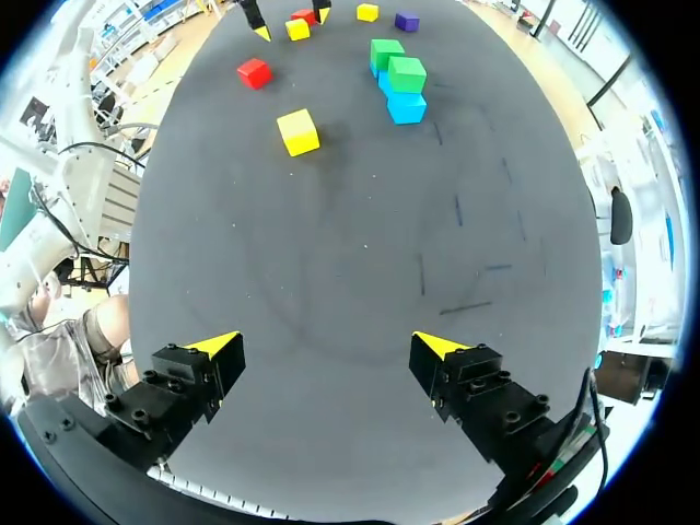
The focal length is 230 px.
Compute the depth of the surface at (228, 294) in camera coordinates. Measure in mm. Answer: 197
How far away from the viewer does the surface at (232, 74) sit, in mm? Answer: 242
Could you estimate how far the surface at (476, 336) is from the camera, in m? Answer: 0.176
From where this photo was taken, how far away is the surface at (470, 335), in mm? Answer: 177
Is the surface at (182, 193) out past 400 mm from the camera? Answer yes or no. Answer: no
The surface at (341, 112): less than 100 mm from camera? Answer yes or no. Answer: no
